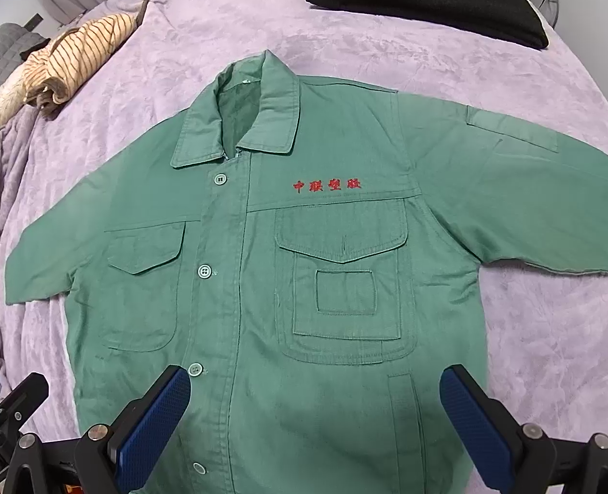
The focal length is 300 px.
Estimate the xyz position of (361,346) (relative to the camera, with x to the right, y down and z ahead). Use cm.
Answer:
(5.2, 9.0, 25.9)

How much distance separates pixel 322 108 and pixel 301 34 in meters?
0.18

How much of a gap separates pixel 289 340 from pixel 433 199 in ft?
0.66

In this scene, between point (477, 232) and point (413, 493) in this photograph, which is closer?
point (413, 493)

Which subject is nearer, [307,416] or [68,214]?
[307,416]

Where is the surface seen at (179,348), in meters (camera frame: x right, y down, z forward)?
(-0.137, 0.106, 0.289)

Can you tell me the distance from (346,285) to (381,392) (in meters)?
0.11

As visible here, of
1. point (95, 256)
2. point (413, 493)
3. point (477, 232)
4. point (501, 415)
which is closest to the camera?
point (501, 415)

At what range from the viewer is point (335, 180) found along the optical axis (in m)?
0.32

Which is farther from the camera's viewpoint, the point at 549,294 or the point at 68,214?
the point at 68,214

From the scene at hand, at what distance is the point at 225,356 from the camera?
0.899 feet

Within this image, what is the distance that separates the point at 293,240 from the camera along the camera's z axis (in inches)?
12.20

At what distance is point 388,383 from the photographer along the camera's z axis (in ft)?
0.78

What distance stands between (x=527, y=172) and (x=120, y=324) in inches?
20.61

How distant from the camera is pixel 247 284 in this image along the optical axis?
30.3 cm

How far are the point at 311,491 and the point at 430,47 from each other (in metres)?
0.58

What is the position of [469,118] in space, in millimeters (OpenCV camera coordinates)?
(197, -163, 299)

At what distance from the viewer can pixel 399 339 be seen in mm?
254

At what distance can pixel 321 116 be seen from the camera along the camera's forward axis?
34.5 centimetres

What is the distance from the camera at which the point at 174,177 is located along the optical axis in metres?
0.37

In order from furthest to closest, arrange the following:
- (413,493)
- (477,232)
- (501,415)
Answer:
(477,232) > (413,493) > (501,415)

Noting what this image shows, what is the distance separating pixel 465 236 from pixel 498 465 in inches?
9.73

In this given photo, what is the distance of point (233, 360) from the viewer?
10.64 inches
